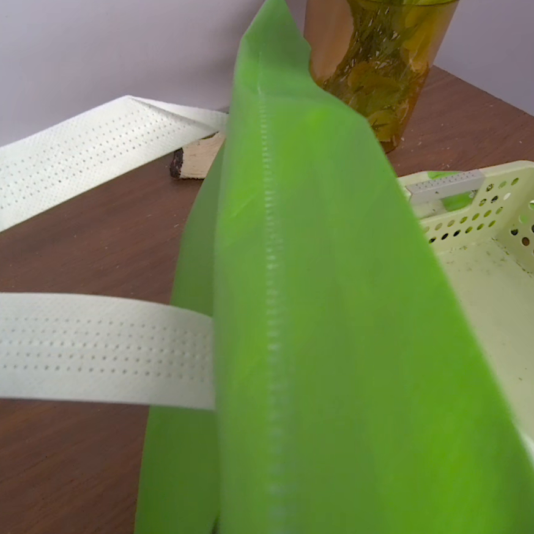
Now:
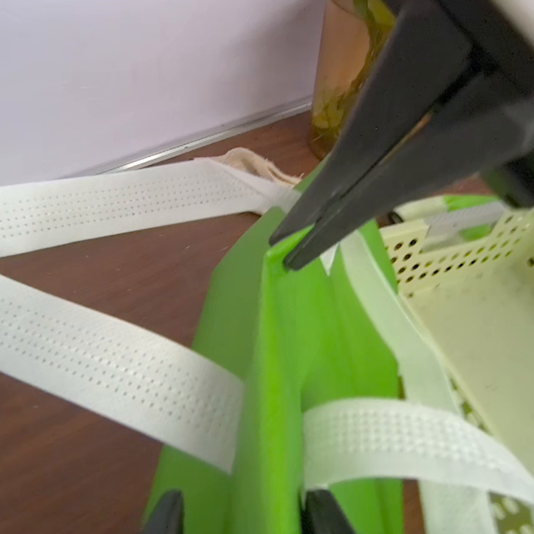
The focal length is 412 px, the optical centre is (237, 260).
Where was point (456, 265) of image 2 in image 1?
[440, 236]
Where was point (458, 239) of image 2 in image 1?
[441, 208]
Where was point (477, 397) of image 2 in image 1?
hidden
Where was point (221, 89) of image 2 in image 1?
[208, 74]
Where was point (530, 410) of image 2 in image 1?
[518, 372]
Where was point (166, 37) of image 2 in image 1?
[151, 20]
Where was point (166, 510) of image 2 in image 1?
on the gripper
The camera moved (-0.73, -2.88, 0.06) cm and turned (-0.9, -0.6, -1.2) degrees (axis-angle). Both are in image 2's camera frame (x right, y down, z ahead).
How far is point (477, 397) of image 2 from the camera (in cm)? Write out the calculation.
Same point in image 1: hidden, so can't triangulate
Depth: about 33.6 cm
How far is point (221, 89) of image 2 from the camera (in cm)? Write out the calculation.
Same point in image 1: (208, 74)
Lens distortion: small, but non-square pixels can throw off triangulation
Depth: about 55.2 cm
